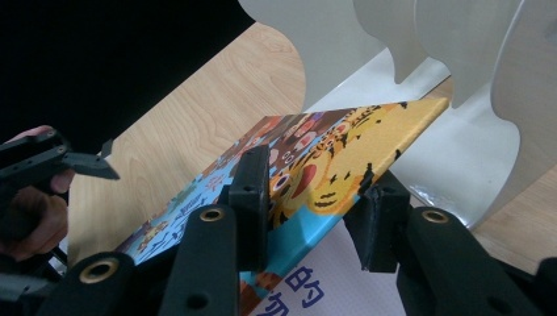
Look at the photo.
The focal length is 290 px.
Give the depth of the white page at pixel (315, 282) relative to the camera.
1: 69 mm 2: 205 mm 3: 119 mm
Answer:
2
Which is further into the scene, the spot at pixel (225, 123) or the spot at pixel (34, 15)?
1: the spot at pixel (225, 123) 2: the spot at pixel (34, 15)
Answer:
2
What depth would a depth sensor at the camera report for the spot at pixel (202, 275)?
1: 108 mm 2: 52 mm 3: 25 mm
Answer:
2
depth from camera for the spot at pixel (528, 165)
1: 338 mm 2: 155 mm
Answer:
2
